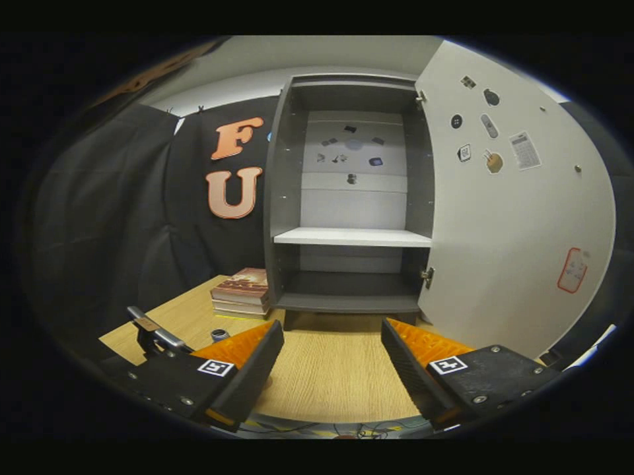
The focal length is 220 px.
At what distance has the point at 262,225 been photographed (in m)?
1.002

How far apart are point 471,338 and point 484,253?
0.169 m

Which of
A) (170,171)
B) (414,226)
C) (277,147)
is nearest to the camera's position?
(277,147)

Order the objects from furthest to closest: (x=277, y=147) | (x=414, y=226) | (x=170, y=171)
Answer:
(x=170, y=171)
(x=414, y=226)
(x=277, y=147)

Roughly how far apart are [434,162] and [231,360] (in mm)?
539

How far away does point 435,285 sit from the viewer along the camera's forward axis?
0.411m

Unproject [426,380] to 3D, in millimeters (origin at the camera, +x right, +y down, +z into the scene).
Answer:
(45, 69, 59)

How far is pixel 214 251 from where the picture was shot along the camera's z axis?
1.044 meters

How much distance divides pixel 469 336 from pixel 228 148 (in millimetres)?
1239

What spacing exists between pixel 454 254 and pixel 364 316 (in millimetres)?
384

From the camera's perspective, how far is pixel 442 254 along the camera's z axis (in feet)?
1.297

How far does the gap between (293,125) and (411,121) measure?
40.9cm

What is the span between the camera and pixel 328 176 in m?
0.754

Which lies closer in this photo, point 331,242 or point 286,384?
point 286,384

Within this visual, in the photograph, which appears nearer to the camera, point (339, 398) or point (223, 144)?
point (339, 398)

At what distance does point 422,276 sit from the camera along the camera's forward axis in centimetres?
47.9

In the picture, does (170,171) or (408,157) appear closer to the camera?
(408,157)

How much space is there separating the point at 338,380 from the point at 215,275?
3.146 ft

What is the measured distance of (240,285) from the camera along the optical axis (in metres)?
0.641

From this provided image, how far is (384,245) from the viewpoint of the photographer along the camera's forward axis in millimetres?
491

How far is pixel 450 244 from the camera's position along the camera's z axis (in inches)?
14.08

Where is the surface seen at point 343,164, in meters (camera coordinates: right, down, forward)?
(0.096, -0.315, 0.745)

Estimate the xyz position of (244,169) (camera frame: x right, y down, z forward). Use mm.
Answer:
(-370, -389, 953)
